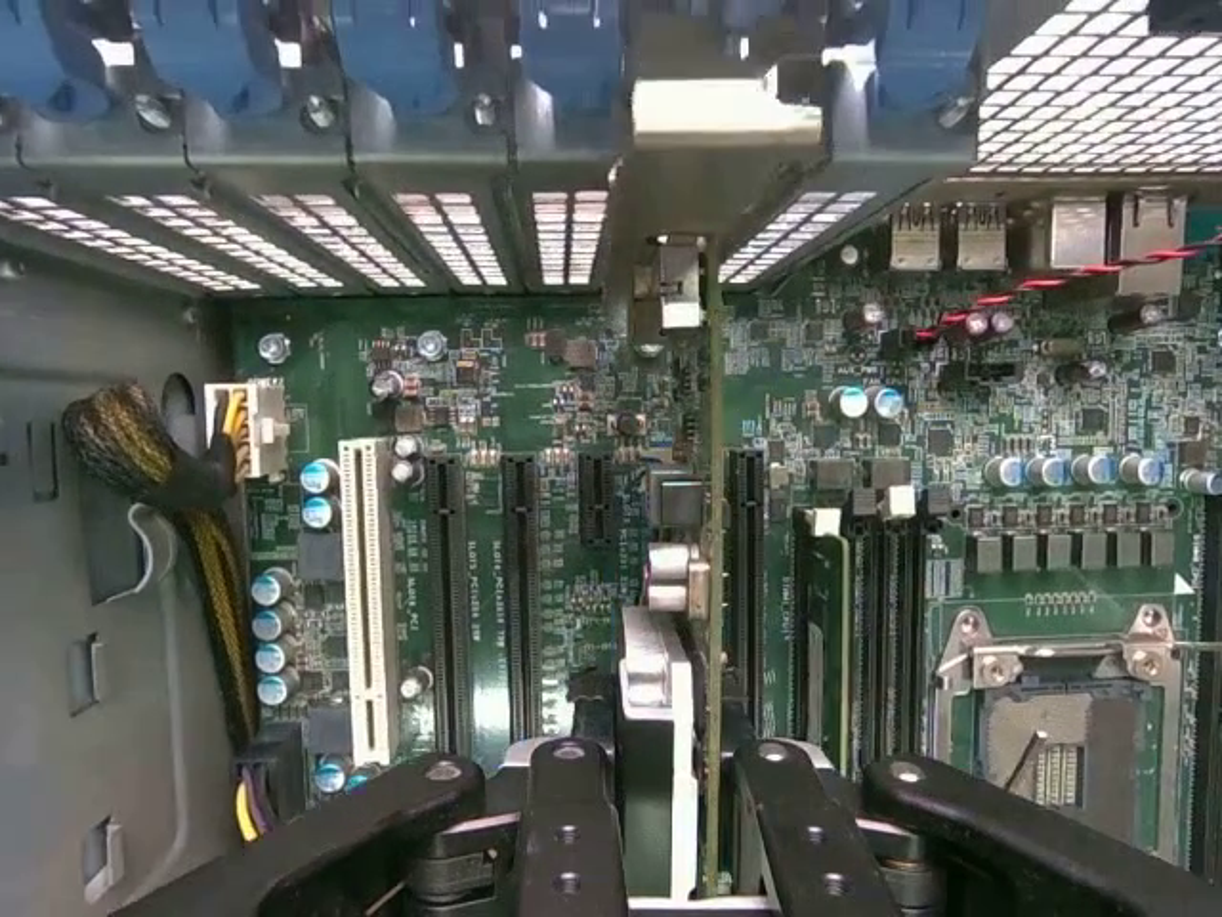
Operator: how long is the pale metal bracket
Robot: 2.4 cm.
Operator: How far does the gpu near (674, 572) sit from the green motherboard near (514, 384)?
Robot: 8.9 cm.
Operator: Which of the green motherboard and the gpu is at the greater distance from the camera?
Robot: The green motherboard.
